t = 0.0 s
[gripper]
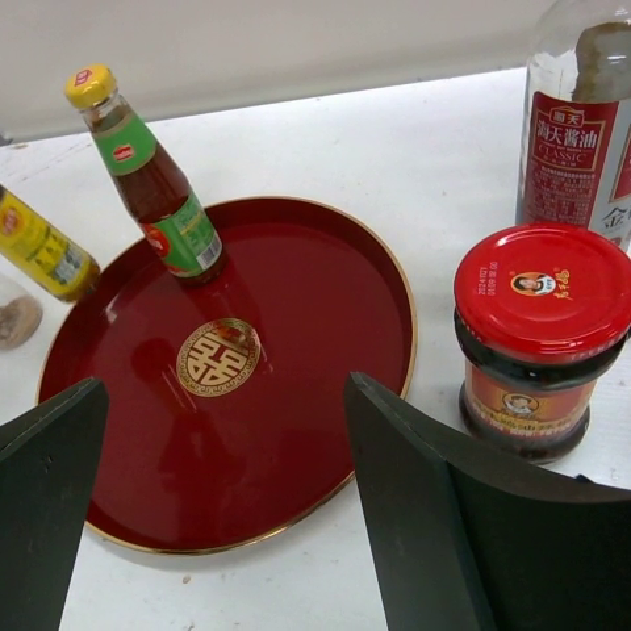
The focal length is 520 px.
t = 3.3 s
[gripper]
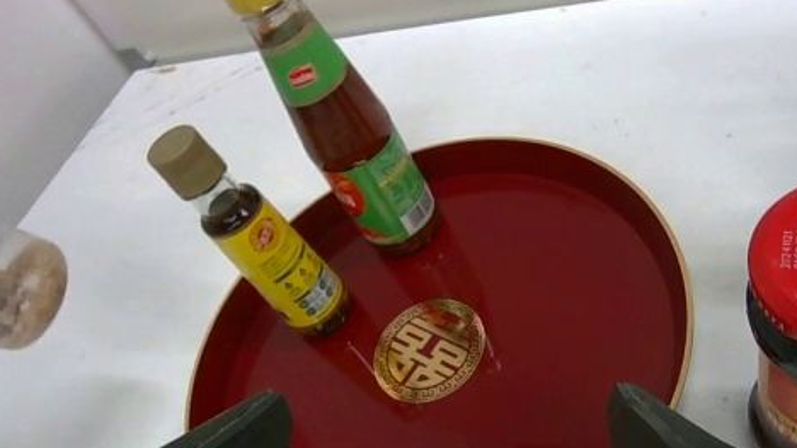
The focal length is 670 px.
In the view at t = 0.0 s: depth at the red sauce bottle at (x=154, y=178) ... 37.1 cm.
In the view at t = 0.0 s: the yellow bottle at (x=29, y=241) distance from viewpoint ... 35.8 cm.
